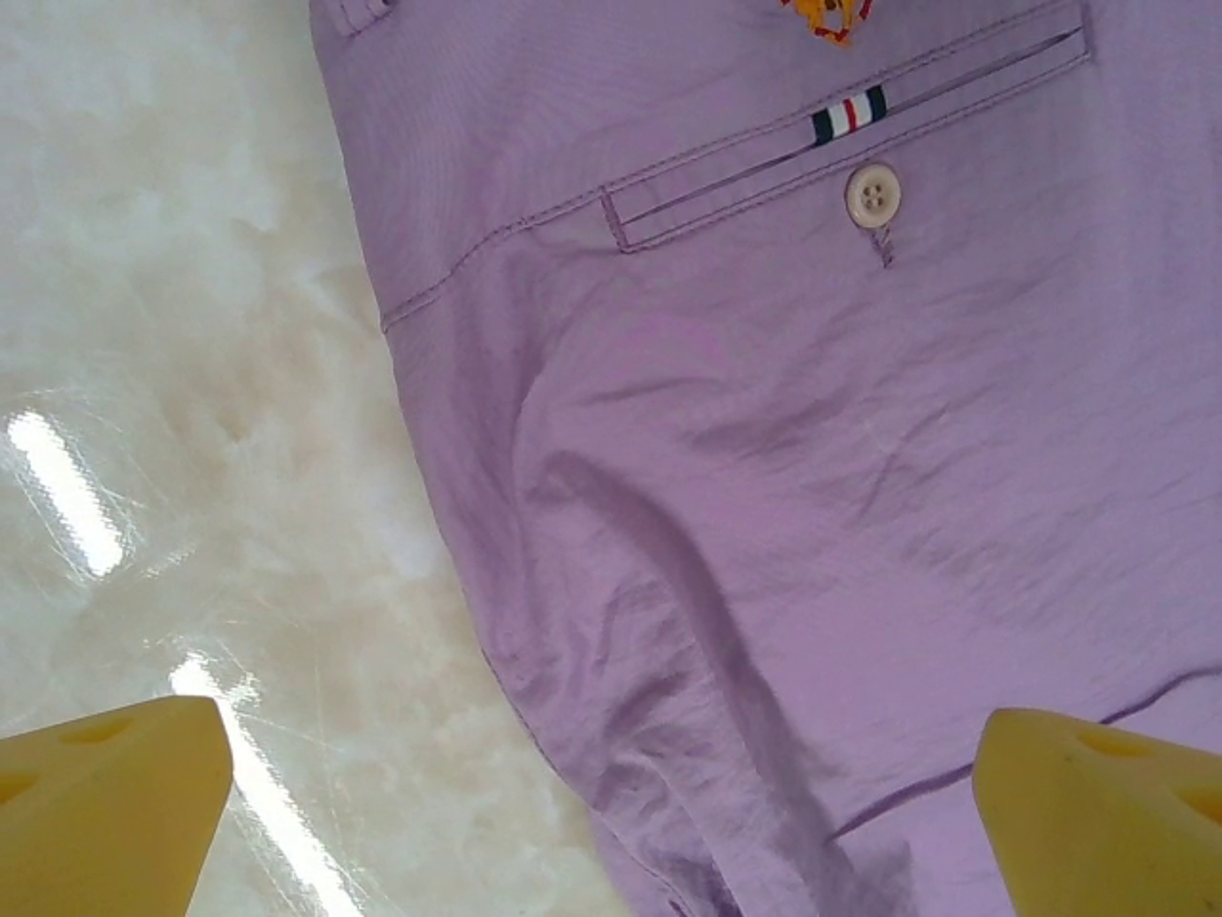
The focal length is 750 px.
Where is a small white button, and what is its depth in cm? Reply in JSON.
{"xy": [873, 191], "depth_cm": 19.0}
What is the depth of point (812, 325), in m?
0.20
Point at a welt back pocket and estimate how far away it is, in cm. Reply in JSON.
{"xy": [841, 144], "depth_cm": 18.6}
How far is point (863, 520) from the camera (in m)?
0.21
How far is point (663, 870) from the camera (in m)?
0.21
